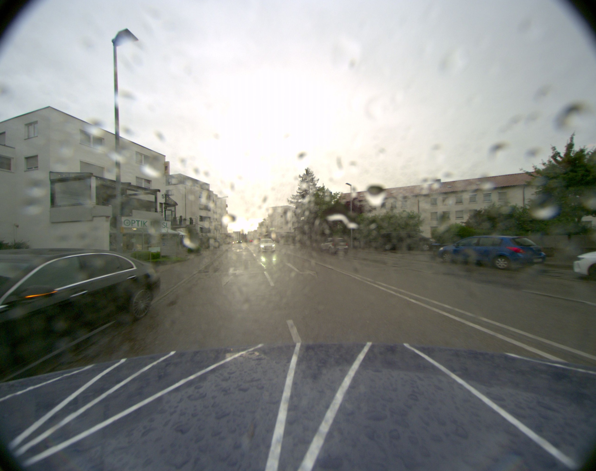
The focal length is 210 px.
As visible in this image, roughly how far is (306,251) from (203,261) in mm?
10765

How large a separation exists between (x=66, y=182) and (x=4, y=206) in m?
7.02

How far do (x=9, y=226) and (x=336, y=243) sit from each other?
29109 millimetres

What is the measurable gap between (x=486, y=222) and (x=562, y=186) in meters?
5.63

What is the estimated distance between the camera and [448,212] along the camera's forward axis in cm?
3755

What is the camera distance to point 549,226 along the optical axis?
700 inches

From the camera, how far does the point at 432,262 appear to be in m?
13.2

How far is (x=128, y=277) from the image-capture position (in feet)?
13.5

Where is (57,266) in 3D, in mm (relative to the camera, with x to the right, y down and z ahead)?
(-3437, 402, 2979)

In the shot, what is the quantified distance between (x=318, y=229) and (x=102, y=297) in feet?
118

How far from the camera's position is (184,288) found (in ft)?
24.7

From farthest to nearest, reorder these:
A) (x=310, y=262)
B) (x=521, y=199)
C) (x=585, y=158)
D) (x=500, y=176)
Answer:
(x=500, y=176)
(x=521, y=199)
(x=585, y=158)
(x=310, y=262)

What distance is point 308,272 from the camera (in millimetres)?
9819

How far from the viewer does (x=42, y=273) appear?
272 centimetres

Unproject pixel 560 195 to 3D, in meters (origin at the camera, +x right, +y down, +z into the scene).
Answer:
(23.38, -3.76, 18.70)

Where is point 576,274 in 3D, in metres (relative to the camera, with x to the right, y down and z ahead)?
(9.55, 1.27, 7.20)

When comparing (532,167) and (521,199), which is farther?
(521,199)

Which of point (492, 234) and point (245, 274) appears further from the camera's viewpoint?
point (492, 234)

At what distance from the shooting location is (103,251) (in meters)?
16.0

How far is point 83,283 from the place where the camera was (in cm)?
318

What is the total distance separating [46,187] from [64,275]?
2385 cm

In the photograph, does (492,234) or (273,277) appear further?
(492,234)

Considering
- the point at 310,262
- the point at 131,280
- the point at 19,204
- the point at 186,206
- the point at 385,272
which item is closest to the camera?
the point at 131,280
